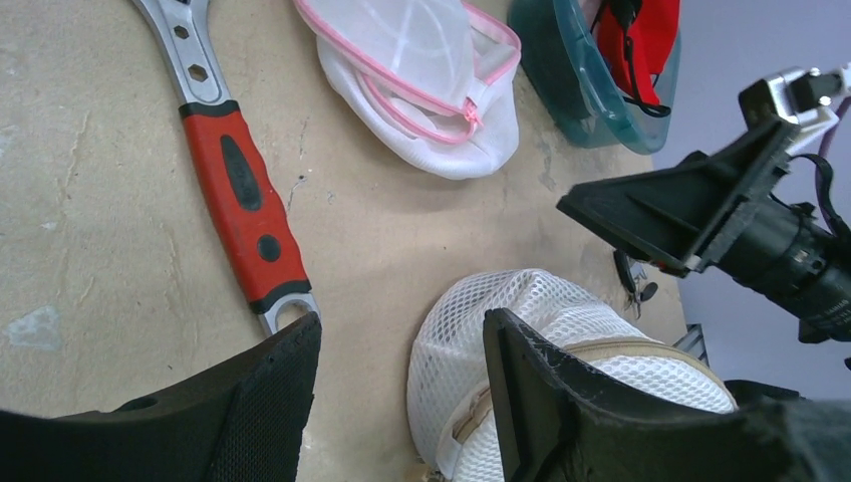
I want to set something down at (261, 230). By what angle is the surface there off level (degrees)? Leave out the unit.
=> 1
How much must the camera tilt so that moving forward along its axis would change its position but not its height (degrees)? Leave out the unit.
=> 46
